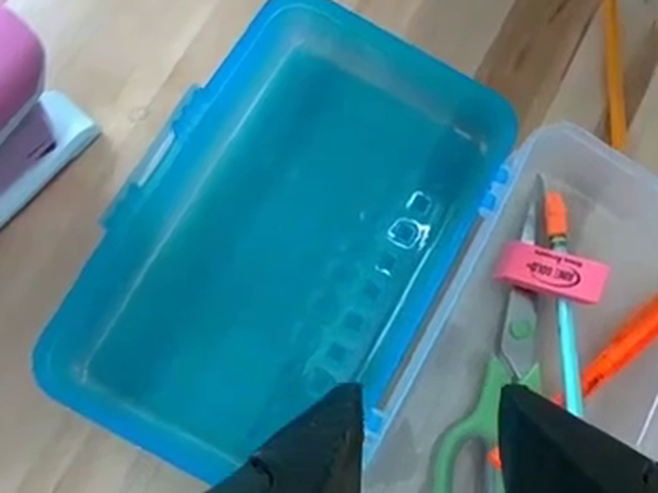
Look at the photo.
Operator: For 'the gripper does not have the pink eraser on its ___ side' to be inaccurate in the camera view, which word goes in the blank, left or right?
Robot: right
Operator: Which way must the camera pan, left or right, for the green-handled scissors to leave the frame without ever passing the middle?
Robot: left
